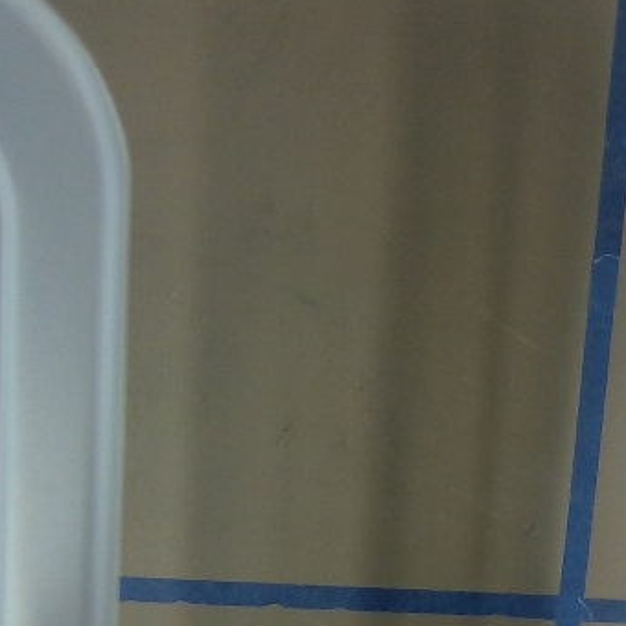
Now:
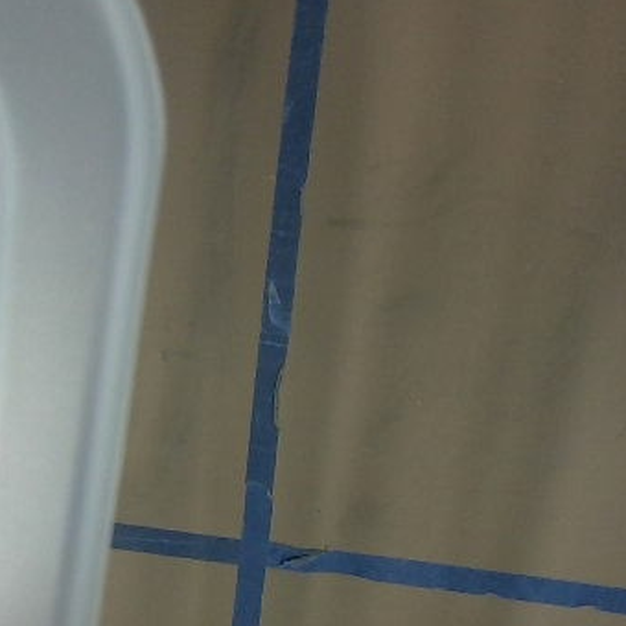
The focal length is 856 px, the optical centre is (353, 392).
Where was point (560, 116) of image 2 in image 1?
[177, 159]
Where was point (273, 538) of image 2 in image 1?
out of view
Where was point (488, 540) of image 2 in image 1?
[172, 551]
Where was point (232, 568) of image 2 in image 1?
out of view
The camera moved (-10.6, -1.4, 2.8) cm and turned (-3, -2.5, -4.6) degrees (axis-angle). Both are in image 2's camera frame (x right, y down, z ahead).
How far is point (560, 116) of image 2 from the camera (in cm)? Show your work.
Same point in image 1: (177, 159)
Lens distortion: small
Corrected for the turn = (177, 159) rotated by (3, 2.5, 4.6) degrees = (234, 100)
Parallax in x = 234 - 560 = -326 px
Pixels from centre = 234 - 353 = -119 px
Depth = (focal length * move right - pixels from centre * move ahead) / parallax = (856 * (-10.6) - (-119) * 2.8) / (-326) = (-9073.6 - (-333.2)) / (-326) = -8740.4 / (-326) = 26.8 cm
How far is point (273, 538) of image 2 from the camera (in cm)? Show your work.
Same point in image 1: out of view, so can't triangulate
Depth ≈ 30.3 cm
